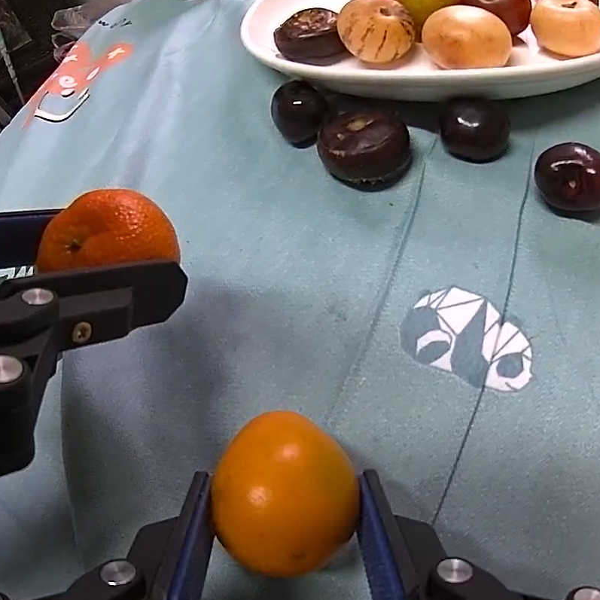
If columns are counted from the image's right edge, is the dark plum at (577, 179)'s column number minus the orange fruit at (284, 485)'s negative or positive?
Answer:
negative
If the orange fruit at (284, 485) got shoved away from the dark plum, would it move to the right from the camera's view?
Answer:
no
